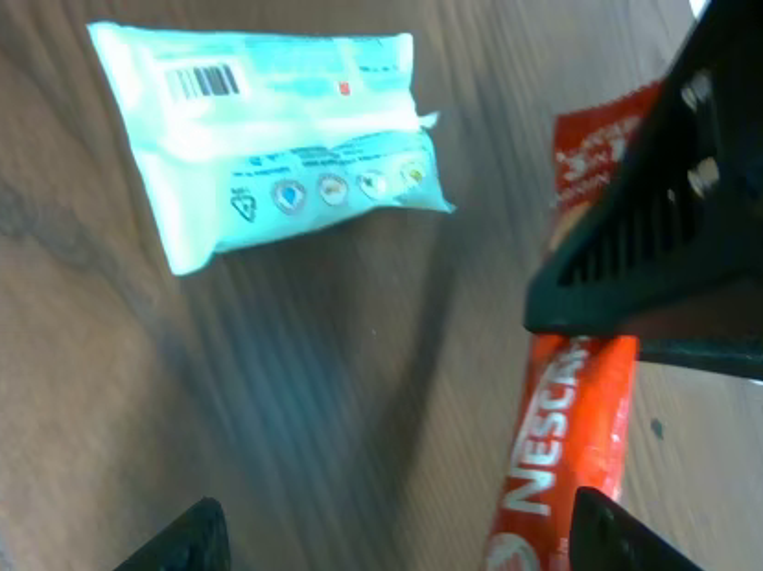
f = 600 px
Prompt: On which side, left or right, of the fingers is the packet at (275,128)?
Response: Left

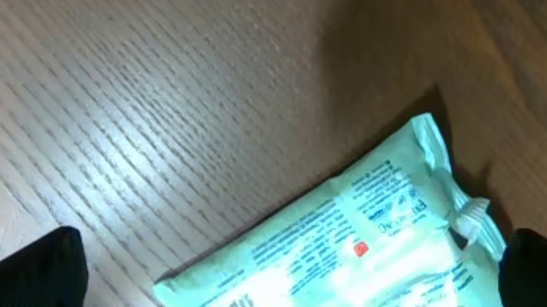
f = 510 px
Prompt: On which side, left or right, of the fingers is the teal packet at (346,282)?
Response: Right

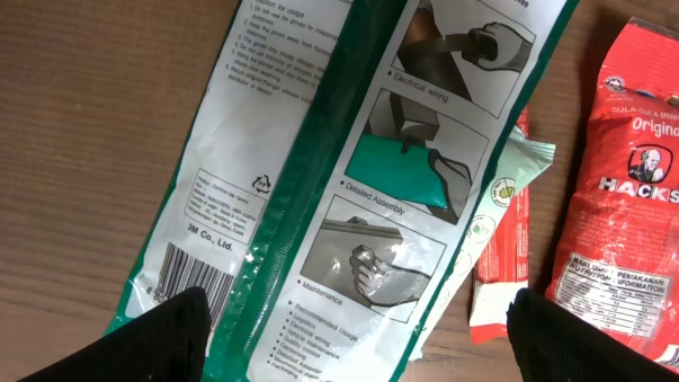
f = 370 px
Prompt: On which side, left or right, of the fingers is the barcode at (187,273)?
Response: Left

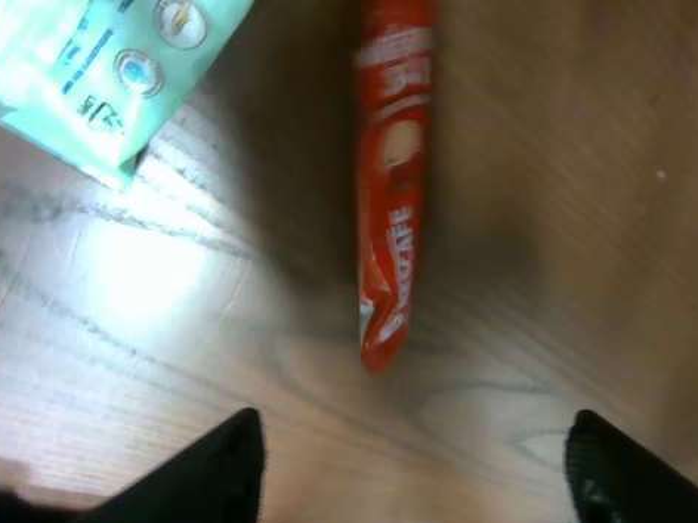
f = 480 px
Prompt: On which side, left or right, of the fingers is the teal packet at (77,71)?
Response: Left

